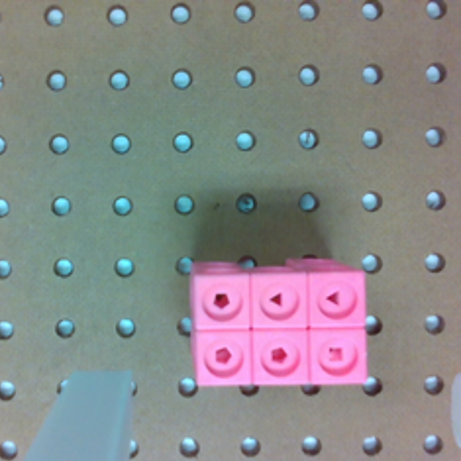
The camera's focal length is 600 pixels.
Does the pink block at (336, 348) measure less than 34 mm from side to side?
Yes
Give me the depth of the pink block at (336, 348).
211 mm
